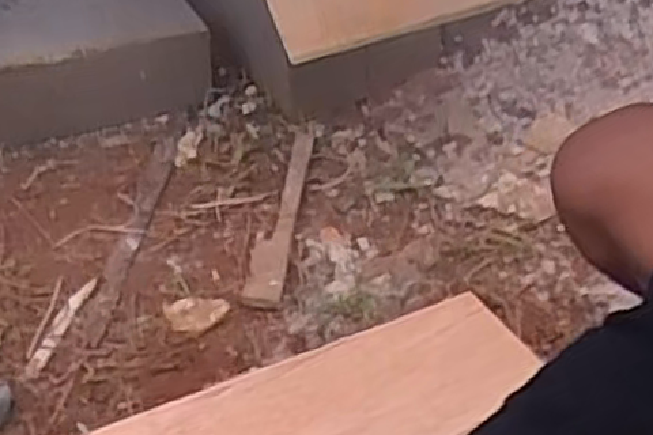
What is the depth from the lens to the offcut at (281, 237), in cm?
96.1
